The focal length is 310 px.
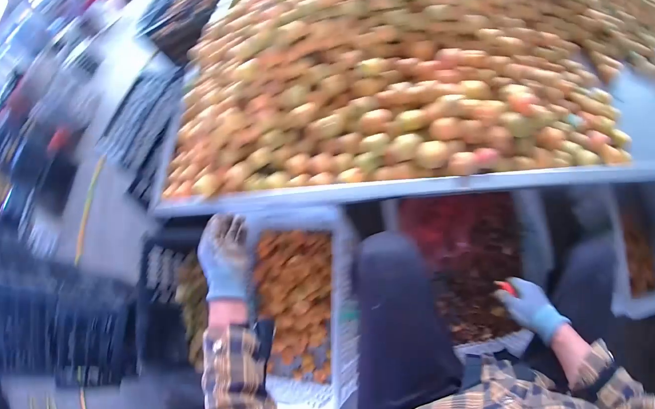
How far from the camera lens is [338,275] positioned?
26.32 inches

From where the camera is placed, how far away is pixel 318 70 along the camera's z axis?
1.962 feet

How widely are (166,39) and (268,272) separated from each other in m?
0.97

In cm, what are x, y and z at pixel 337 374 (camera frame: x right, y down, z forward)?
(1.4, 37.1, 59.6)

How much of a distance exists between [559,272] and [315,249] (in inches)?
25.72

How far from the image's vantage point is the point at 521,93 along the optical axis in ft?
1.45

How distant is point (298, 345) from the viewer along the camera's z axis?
87.1 centimetres

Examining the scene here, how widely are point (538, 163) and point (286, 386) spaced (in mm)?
871

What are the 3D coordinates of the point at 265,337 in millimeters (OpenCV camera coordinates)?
(-100, 207, 443)

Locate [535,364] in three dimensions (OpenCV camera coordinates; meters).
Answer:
(0.338, 0.270, 0.369)

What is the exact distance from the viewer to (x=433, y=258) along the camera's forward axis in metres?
0.77

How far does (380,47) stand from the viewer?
1.855 ft

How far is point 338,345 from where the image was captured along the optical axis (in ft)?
2.05

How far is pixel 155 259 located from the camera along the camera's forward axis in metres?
0.90

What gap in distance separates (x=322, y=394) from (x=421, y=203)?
0.58 metres

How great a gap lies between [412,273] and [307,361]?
59.3 cm

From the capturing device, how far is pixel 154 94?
2.596 ft

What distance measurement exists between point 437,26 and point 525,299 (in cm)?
54.7
